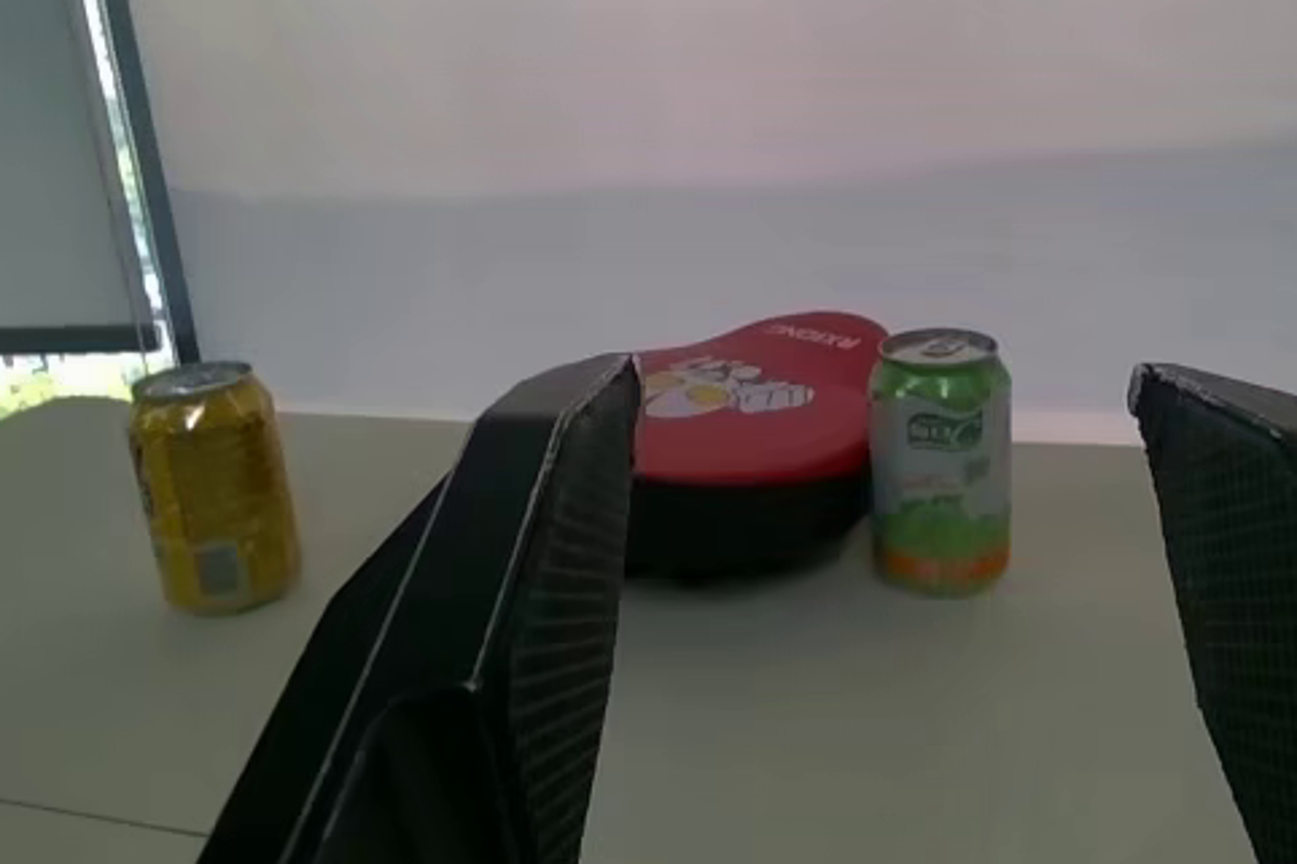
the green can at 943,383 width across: 6.1 centimetres.
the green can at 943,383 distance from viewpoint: 45.8 centimetres.
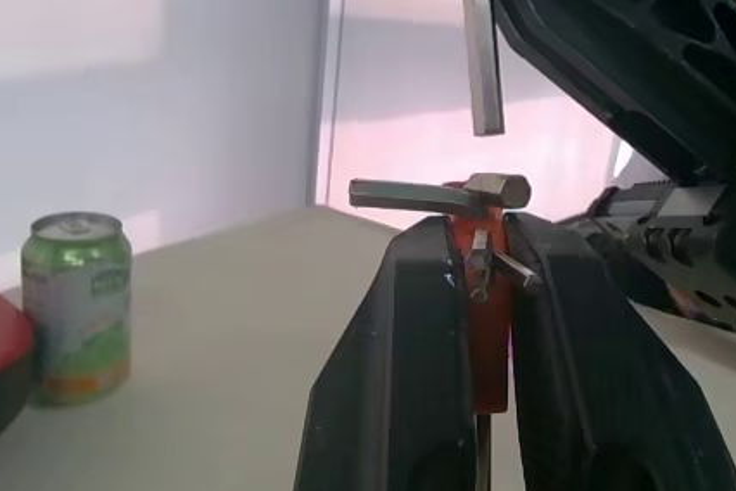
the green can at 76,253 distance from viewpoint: 42.5 centimetres.
